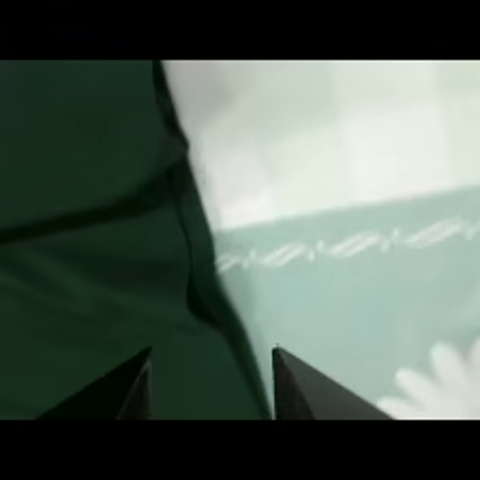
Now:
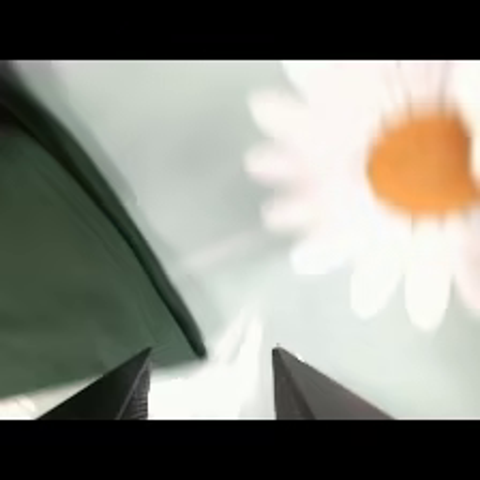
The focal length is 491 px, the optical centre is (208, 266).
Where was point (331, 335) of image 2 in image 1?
out of view
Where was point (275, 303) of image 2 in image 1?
out of view
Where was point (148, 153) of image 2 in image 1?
hidden
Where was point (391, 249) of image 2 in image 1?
out of view
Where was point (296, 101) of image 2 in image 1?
[419, 380]
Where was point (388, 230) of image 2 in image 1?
out of view
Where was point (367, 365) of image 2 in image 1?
out of view
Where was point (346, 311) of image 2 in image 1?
out of view
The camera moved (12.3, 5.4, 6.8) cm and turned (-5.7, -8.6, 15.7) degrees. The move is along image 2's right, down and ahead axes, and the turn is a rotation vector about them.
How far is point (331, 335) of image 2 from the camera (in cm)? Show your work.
Same point in image 1: out of view, so can't triangulate
Depth ≈ 21.5 cm
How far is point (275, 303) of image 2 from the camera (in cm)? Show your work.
Same point in image 1: out of view, so can't triangulate
Depth ≈ 21.8 cm
